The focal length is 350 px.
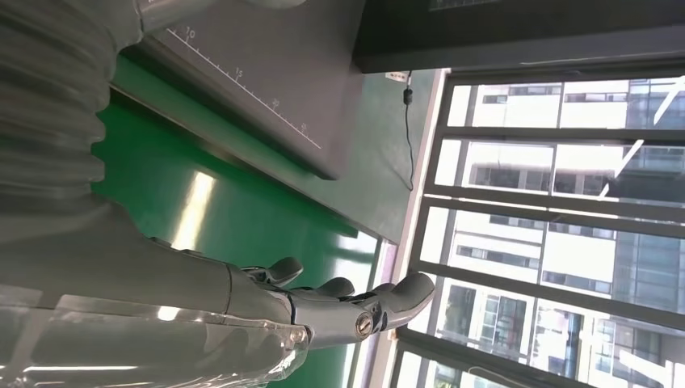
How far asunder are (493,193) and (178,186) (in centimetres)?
254.3

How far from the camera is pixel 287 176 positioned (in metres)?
0.371

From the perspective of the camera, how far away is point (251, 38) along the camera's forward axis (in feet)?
0.879

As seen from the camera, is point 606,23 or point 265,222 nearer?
point 606,23

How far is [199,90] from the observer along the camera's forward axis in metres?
0.247

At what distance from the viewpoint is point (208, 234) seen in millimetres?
341

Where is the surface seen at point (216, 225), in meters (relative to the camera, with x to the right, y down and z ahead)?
(-0.125, 0.026, 0.348)

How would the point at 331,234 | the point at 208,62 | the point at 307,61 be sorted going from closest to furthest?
the point at 208,62 < the point at 307,61 < the point at 331,234

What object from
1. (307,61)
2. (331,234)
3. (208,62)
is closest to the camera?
(208,62)

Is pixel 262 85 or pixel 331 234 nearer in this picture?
pixel 262 85

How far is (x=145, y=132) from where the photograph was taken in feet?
0.893

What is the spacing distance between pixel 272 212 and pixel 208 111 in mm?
164

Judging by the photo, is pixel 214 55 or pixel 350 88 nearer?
pixel 214 55

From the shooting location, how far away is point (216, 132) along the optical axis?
0.289m

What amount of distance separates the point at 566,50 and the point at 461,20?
100 mm

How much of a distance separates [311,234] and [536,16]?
1.155 feet

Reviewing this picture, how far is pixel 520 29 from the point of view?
31.6cm

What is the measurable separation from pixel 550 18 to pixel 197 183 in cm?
35.0

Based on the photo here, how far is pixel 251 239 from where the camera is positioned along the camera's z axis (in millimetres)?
392

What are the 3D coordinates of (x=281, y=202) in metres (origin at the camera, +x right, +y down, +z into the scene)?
(-0.072, 0.005, 0.422)

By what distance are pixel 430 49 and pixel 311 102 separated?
13.4 cm

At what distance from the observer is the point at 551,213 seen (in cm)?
231.4

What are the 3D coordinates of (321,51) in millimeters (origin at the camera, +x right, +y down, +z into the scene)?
(-19, -147, 345)
